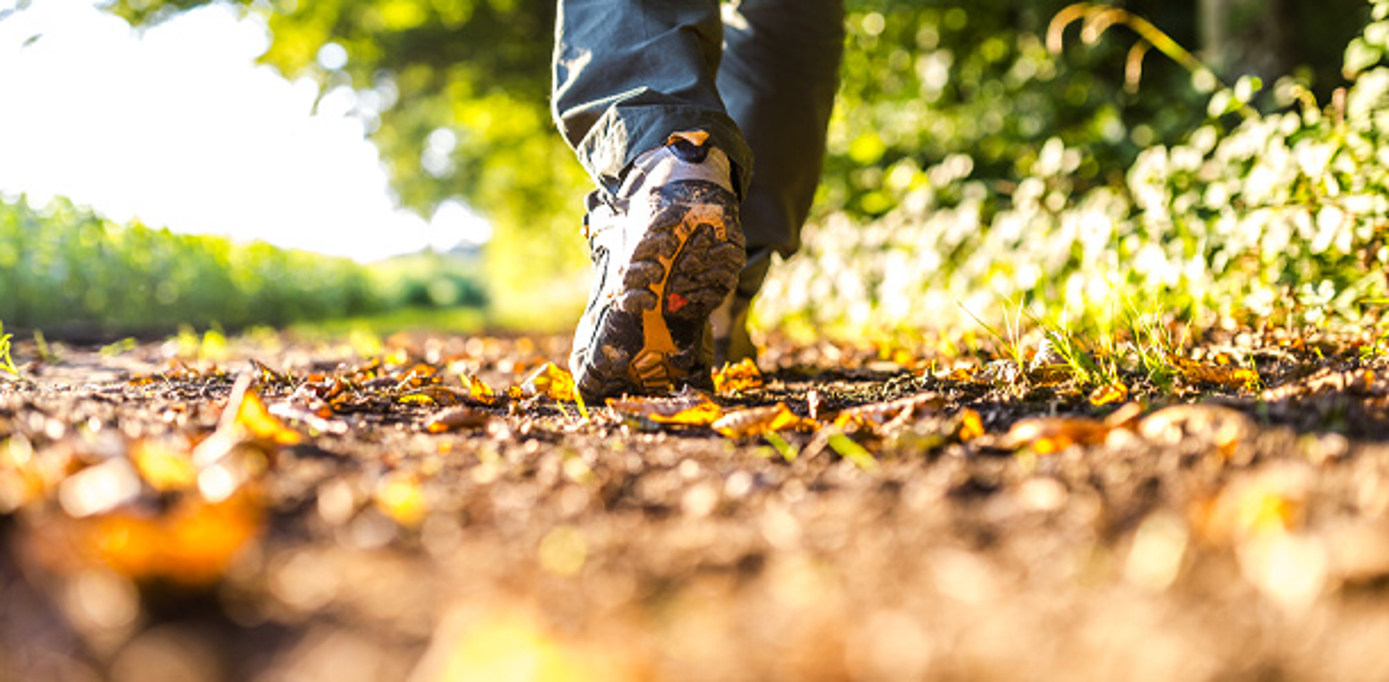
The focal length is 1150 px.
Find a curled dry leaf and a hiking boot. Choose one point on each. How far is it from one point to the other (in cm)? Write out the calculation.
Curled dry leaf: at (171, 539), depth ~ 50.5 cm
Hiking boot: at (658, 271), depth ~ 99.2 cm
Difference in the image plane ~ 24.6 cm
Depth difference = 99.2 - 50.5 = 48.7 cm
Total distance = sqrt(difference in the image plane**2 + depth difference**2) = sqrt(24.6**2 + 48.7**2) = 54.6 cm
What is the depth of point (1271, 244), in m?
1.35
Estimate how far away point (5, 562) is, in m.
0.53
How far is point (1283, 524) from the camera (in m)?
0.54
